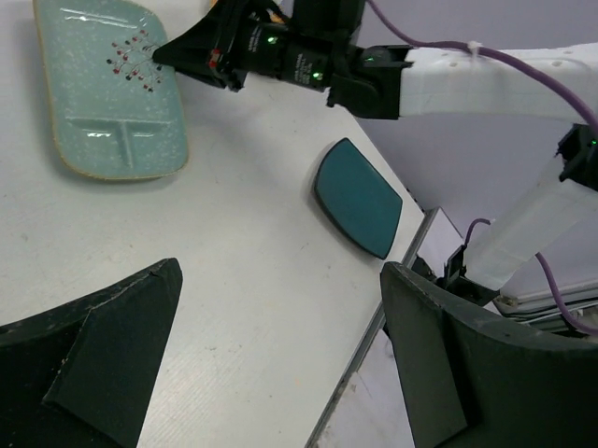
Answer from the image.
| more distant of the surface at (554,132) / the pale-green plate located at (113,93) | The surface at (554,132) |
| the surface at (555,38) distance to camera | 0.581 m |
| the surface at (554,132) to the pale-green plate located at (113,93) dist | 0.709 m |
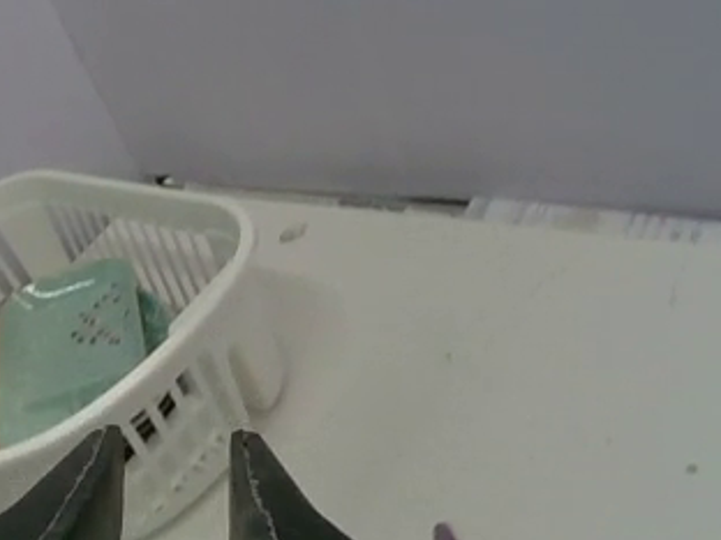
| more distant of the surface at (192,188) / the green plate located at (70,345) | The surface at (192,188) |
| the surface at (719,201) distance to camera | 0.799 m |
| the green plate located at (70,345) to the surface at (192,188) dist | 0.404 m |
